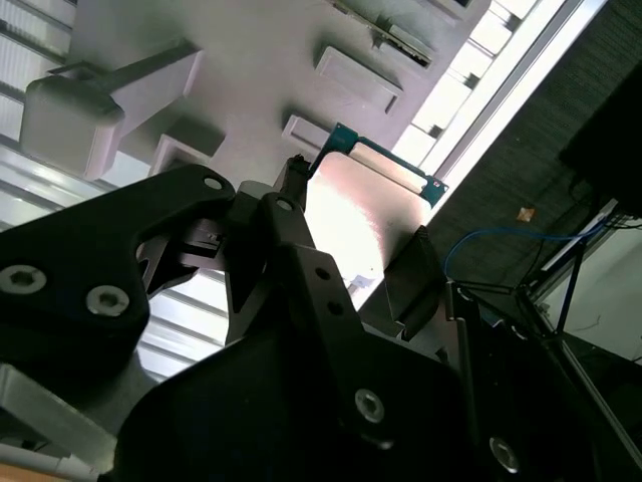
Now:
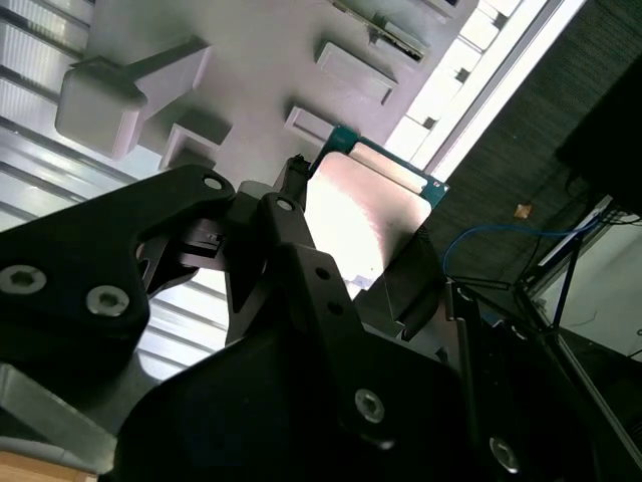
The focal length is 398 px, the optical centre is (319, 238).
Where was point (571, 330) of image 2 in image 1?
[574, 335]
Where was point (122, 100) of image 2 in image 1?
[95, 115]
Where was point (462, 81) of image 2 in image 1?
[472, 88]
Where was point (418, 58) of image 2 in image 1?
[425, 64]
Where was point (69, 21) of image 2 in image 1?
[50, 23]
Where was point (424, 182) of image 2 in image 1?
moved
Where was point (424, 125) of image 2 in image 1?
[431, 133]
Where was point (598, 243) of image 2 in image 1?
[602, 247]
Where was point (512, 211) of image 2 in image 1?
[514, 214]
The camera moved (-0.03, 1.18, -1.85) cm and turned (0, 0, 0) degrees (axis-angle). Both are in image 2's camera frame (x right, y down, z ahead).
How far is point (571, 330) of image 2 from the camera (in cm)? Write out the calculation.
In image 1: (574, 335)
Lens distortion: small
Corrected for the turn = (574, 335) rotated by (0, 0, 0) degrees = (574, 335)
Disparity in y = 335 - 330 = 5 px, too small to triangulate
Estimated depth ≈ 136.0 cm
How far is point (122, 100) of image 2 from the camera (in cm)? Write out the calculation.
In image 1: (95, 115)
Lens distortion: small
Corrected for the turn = (95, 115) rotated by (0, 0, 0) degrees = (95, 115)
Disparity in x = 95 - 122 = -27 px
Pixels from centre = 95 - 319 = -224 px
Depth = (focal length × move right - pixels from centre × move ahead) / disparity = (398 × (-0.03) - (-224) × (-1.85)) / (-27) = (-11.94 - 414.4) / (-27) = -426.34 / (-27) = 15.8 cm
